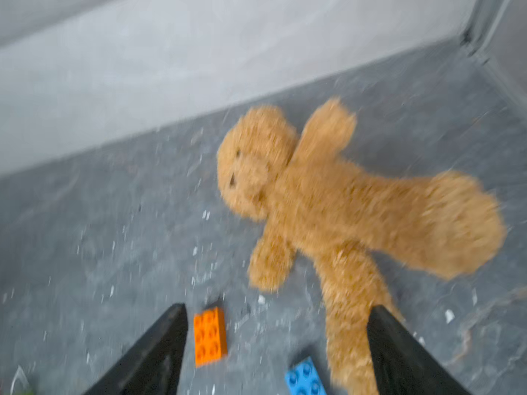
Which vertical direction in the image should the gripper move in to avoid contact with the small orange lego brick at x=209, y=322?
A. down B. up
Answer:
B. up
Would you say the blue brick at x=302, y=379 sits to the left of the claw?
A. No B. Yes
Answer:
A. No
In this image, which way should the gripper move vertically to get farther from the blue brick at x=302, y=379? Select up or down.
A. up B. down
Answer:
A. up
Tell me whether the blue brick at x=302, y=379 is left or right of the small orange lego brick at x=209, y=322 in the image.
A. left B. right
Answer:
B. right
